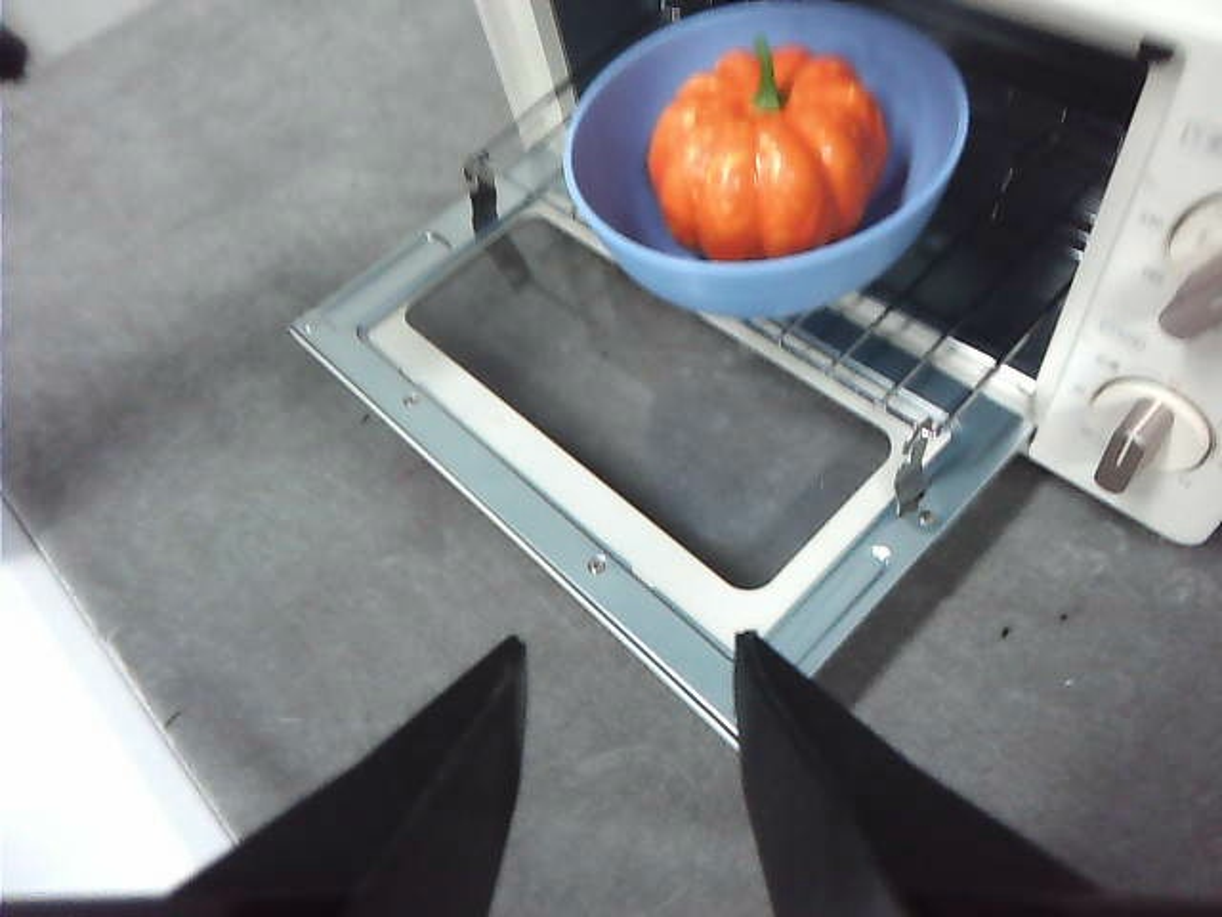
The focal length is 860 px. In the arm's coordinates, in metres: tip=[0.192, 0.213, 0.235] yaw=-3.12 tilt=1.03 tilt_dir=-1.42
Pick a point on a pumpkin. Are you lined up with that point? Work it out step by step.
Pumpkin: at (768, 151)
Where the gripper would land, going straight down: (757, 914)
Offset right in the image ≈ 0.033 m
Offset up in the image ≈ 0.198 m
Image right, in the arm's axes = (cos(yaw), sin(yaw)) = (cos(-3.12), sin(-3.12)) = (-1.000, -0.022)
Image up, in the arm's axes = (-sin(yaw), cos(yaw)) = (0.022, -1.000)
Move = offset right * image right + offset up * image up = 0.033 * (-1.000, -0.022) + 0.198 * (0.022, -1.000) = (-0.029, -0.199) m
New position = tip + move = (0.192, 0.213) + (-0.029, -0.199) = (0.163, 0.014) m
Length of the move = sqrt((-0.029)^2 + (-0.199)^2) = 0.201 m
Lined up (within 0.02 m)? 0.201 >= 0.02, so no
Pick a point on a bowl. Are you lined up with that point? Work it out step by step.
Bowl: at (915, 113)
Where the gripper would land, going straight down: (757, 914)
Offset right in the image ≈ 0.084 m
Offset up in the image ≈ 0.218 m
Image right, in the arm's axes = (cos(yaw), sin(yaw)) = (cos(-3.12), sin(-3.12)) = (-1.000, -0.022)
Image up, in the arm's axes = (-sin(yaw), cos(yaw)) = (0.022, -1.000)
Move = offset right * image right + offset up * image up = 0.084 * (-1.000, -0.022) + 0.218 * (0.022, -1.000) = (-0.079, -0.220) m
New position = tip + move = (0.192, 0.213) + (-0.079, -0.220) = (0.113, -0.007) m
Length of the move = sqrt((-0.079)^2 + (-0.220)^2) = 0.234 m
Lined up (within 0.02 m)? 0.234 >= 0.02, so no
